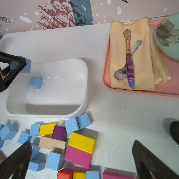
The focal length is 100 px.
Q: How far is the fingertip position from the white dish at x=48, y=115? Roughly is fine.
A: Roughly 164 millimetres.
